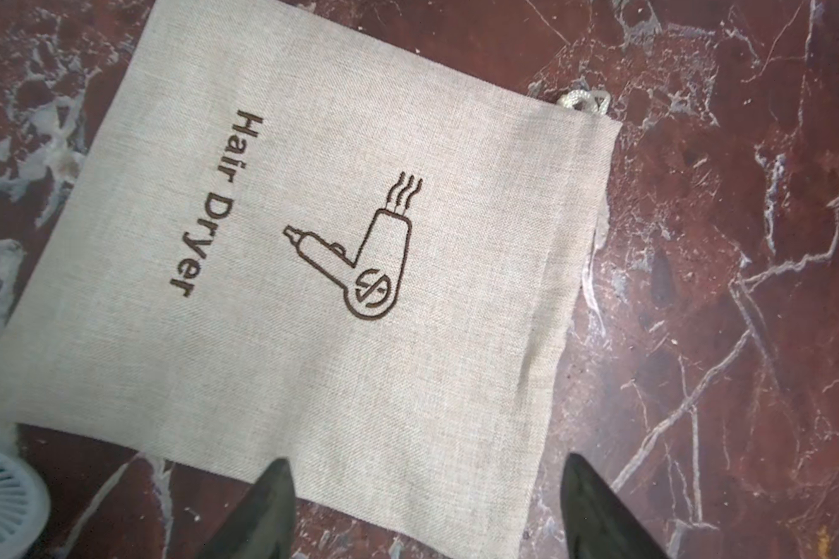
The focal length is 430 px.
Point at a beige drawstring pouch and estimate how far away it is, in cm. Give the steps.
Pixel: (303, 287)
Opposite edges: (76, 184), (565, 334)
Size in pixels = √((565 − 76)² + (334 − 184)²) = 511 px
Physical size ≈ 24.7 cm
Depth = focal length × physical size / size in pixels = 430 × 24.7 / 511 = 20.8 cm
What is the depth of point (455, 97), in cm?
22.9
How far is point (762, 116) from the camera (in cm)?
25.6
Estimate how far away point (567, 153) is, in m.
0.22
